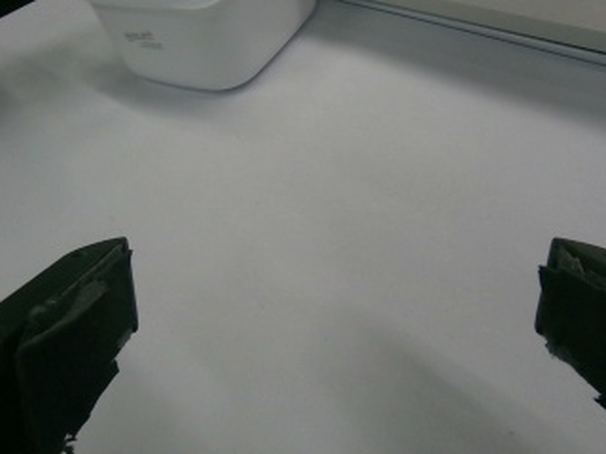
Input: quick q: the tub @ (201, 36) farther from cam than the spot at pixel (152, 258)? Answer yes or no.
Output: yes
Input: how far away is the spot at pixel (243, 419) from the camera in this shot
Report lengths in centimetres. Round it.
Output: 14
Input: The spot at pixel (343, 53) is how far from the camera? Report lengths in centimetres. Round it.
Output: 25
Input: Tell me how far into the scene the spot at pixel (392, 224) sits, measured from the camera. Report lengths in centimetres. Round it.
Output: 17
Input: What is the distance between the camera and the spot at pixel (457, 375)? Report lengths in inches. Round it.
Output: 5
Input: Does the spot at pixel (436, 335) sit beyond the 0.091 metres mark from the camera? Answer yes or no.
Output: yes
